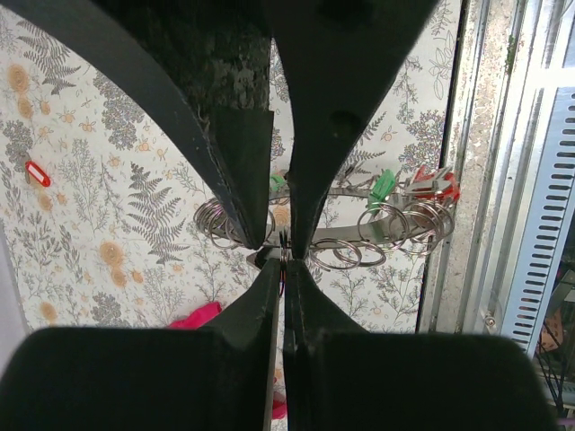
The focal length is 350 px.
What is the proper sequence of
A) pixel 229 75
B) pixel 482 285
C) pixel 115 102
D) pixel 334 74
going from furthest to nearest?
pixel 115 102, pixel 482 285, pixel 229 75, pixel 334 74

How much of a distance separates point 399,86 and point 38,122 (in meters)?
0.518

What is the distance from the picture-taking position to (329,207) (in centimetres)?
42.9

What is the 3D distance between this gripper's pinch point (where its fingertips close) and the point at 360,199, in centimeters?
28.0

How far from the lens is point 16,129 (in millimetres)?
537

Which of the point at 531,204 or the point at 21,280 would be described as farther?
the point at 21,280

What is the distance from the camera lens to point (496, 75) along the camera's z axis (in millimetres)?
340

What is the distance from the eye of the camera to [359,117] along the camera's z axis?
6.9 centimetres

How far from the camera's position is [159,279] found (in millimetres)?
542

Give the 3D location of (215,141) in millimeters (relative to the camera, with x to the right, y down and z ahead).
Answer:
(-18, -20, 87)

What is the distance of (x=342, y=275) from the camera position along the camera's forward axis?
45.0 cm

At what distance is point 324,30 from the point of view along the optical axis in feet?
0.159

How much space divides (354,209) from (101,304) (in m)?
0.466

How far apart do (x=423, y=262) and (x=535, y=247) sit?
117mm

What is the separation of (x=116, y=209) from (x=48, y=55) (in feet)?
0.757

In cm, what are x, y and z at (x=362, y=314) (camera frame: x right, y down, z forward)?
(9.6, 12.4, 45.9)

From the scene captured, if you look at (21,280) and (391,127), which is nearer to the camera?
(391,127)

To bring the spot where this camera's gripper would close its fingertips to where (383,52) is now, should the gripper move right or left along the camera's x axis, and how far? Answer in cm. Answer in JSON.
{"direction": "right", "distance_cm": 1.7}

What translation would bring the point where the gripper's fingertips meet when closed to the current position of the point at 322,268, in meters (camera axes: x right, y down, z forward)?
(0.046, 0.045, 0.307)

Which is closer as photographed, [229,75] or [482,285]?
[229,75]

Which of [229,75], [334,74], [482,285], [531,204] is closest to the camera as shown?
[334,74]

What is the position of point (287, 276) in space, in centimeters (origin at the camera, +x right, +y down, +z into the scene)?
(-0.1, 1.9, 11.8)

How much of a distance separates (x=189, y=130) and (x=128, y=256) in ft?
1.711

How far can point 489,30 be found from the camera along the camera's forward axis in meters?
0.331

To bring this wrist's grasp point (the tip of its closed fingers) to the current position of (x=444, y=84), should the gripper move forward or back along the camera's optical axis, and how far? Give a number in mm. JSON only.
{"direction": "forward", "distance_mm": 206}

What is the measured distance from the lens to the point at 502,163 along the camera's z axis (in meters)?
0.361

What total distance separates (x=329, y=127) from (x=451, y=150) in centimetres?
34.3
